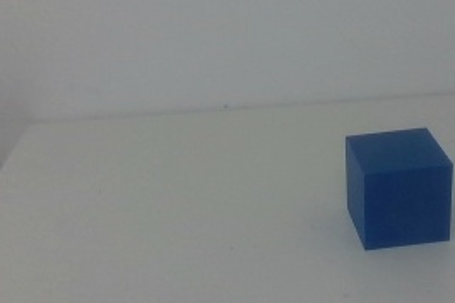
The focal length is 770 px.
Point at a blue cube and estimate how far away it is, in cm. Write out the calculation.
Location: (399, 168)
Endpoints: (394, 132), (406, 243)
Apparent size = √((406 - 394)² + (243 - 132)²) = 112 px
True size ≈ 6.5 cm
Depth = focal length × true size / apparent size = 770 × 6.5 / 112 = 44.7 cm
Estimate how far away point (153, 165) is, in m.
0.572
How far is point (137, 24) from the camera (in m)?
0.623
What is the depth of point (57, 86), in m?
0.648
